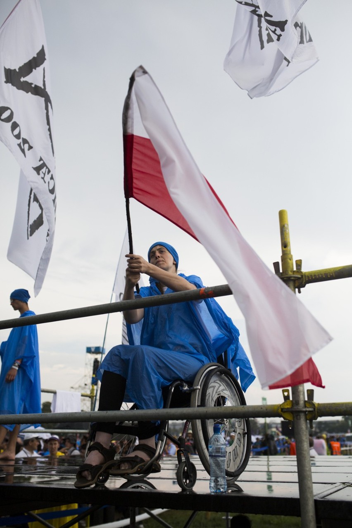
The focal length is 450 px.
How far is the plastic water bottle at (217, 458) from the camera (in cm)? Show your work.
Edges: (216, 423), (218, 493)
True span ≈ 32.9 cm
Apparent span = √((218 - 216)² + (493 - 423)²) = 70 px
Distance = focal length × true span / apparent span = 450 × 32.9 / 70 = 211.5 cm
